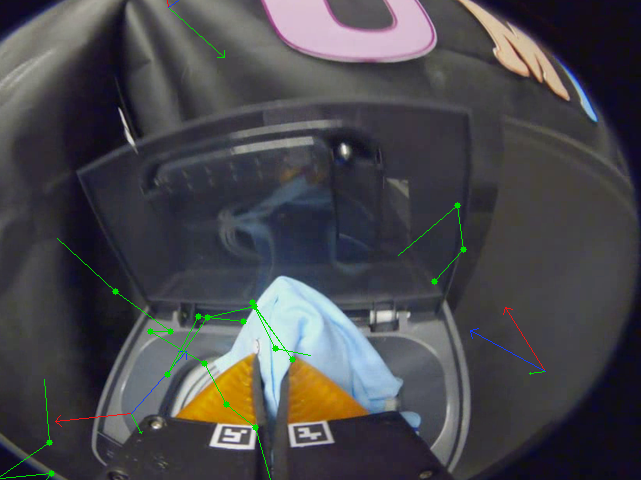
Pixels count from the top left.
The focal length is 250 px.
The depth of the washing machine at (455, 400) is 0.160 metres.
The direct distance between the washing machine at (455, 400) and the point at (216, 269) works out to 0.293 metres.
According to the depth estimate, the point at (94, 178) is 0.185 metres from the camera.
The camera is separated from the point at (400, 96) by 0.322 metres.
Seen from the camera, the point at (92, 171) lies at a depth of 0.181 metres.
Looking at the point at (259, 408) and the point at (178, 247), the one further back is the point at (178, 247).
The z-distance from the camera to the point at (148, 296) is 0.282 metres.
